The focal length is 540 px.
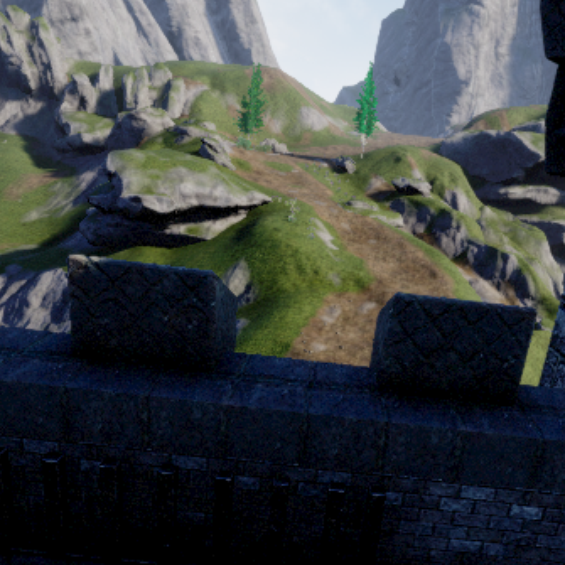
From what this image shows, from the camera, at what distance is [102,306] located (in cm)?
525

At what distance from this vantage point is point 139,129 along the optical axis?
69.0 metres

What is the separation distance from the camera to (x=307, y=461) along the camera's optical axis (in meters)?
4.67

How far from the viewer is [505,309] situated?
190 inches

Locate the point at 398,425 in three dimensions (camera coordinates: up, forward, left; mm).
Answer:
(-1262, 4508, -1027)

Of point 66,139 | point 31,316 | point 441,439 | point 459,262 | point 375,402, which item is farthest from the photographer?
point 66,139

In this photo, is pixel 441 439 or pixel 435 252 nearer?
pixel 441 439

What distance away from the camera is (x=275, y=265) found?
133 ft

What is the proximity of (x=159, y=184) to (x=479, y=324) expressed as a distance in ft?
144

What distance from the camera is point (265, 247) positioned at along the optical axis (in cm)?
4179

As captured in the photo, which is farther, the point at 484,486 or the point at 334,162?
the point at 334,162

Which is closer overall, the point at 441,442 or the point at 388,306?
the point at 441,442

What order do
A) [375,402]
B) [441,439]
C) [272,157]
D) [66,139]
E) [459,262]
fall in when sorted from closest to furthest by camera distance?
[441,439] < [375,402] < [459,262] < [272,157] < [66,139]

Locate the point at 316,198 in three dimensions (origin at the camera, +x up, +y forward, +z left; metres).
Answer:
(8.01, 55.37, -3.66)

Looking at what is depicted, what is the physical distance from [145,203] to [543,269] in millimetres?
43205

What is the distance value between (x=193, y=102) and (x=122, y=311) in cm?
7884

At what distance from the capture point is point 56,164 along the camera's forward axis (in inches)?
3036

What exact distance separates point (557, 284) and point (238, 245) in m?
39.5

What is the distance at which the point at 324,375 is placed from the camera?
17.8 feet

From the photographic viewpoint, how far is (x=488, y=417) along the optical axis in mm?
4709

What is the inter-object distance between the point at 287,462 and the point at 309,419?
0.49m

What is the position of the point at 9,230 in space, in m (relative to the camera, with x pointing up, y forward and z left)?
(4.99, 62.70, 28.84)

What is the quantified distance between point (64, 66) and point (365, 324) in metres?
73.0
